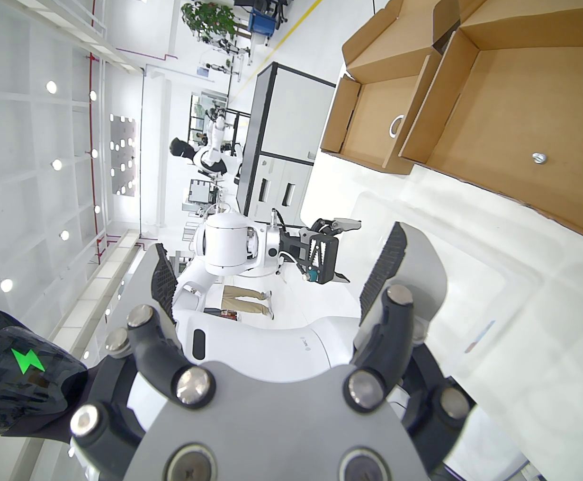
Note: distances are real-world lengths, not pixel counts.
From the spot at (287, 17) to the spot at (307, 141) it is 4.13 m.
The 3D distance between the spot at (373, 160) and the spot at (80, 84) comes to 6.05 m.
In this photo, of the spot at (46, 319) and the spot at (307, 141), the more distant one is the spot at (46, 319).
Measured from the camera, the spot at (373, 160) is 0.58 m away.
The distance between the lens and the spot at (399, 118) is 0.50 m.
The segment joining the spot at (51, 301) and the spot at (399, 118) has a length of 5.95 m.
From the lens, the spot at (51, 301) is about 3.86 m away.
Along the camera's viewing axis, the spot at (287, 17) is 3.53 m out.
